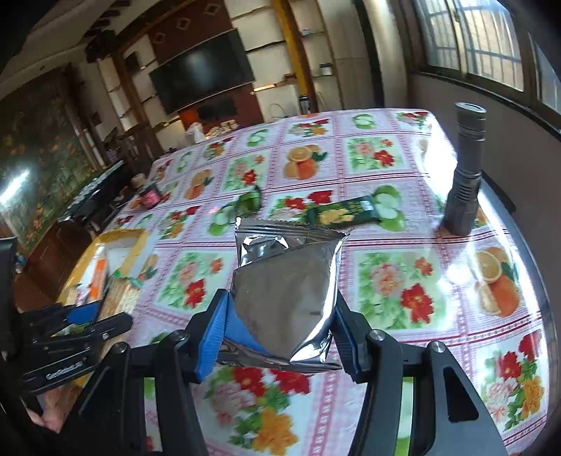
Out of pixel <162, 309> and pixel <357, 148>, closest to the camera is pixel <162, 309>.
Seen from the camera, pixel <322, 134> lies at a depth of 39 centimetres.
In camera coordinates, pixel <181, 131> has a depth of 239 centimetres.
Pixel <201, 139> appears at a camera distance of 210 centimetres.
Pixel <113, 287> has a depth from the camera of 17 centimetres.
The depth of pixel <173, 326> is 21 centimetres.
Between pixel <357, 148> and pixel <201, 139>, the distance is 222 centimetres.
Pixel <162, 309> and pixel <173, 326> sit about 4 centimetres from each other.
